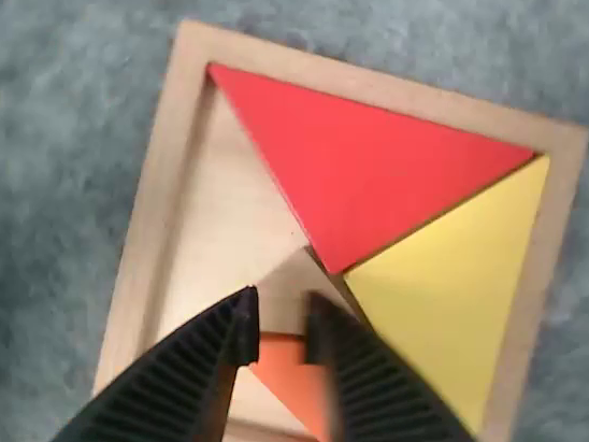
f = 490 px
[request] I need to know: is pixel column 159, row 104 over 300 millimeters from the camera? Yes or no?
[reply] No.
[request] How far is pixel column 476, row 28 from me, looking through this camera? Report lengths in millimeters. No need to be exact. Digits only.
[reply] 146
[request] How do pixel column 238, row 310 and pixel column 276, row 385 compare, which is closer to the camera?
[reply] pixel column 238, row 310
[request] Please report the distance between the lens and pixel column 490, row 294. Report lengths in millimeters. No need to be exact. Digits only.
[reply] 141
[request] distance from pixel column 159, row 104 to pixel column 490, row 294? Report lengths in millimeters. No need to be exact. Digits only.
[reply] 109
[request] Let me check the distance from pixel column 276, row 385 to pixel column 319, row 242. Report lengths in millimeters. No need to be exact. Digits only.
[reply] 42
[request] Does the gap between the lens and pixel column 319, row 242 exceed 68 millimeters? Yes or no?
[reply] Yes.
